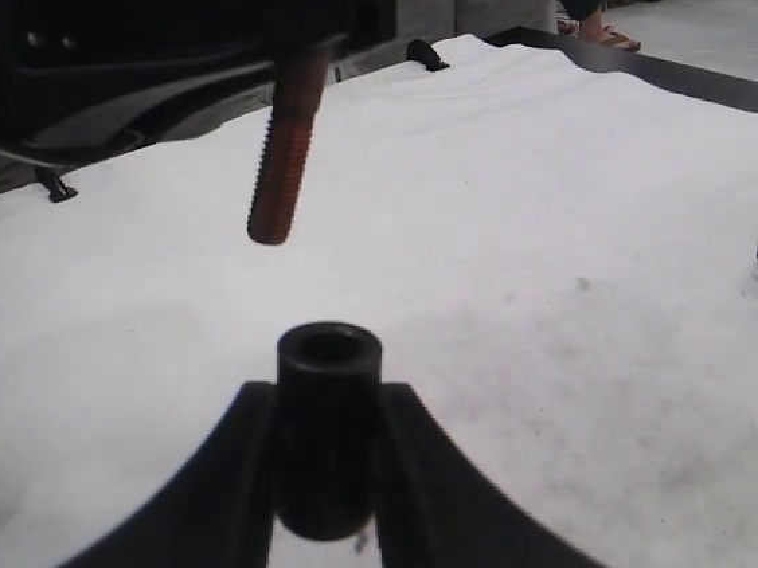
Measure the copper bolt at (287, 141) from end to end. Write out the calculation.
Actual span ~ 3.9 cm
Edges: (267, 243), (306, 51)
Apparent span = sqrt((306 - 267)**2 + (243 - 51)**2) = 196 px
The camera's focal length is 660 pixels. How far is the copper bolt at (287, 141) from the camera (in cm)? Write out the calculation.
Distance = focal length * actual span / apparent span = 660 * 3.9 / 196 = 13.1 cm
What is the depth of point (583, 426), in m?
0.294
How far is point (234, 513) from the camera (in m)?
0.075
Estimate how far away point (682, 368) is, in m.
0.313
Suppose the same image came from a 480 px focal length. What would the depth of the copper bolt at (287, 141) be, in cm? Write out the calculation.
Distance = focal length * actual span / apparent span = 480 * 3.9 / 196 = 9.6 cm
